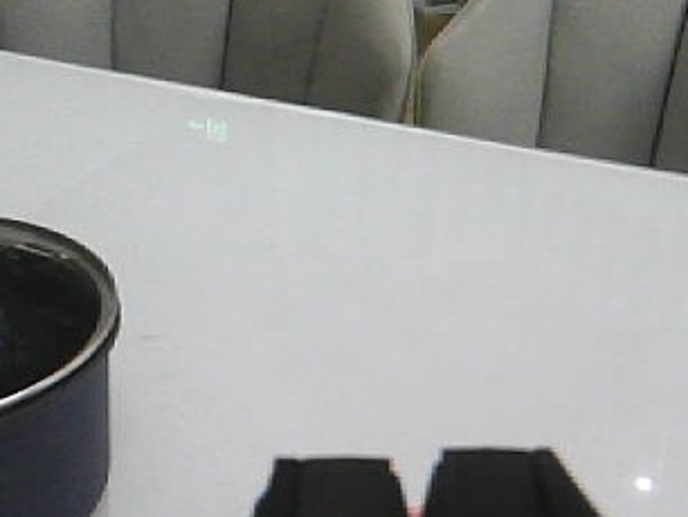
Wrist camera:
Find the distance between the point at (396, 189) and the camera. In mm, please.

812 mm.

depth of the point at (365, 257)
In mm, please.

716 mm.

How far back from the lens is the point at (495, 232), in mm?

760 mm.

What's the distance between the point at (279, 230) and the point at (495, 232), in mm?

150 mm.

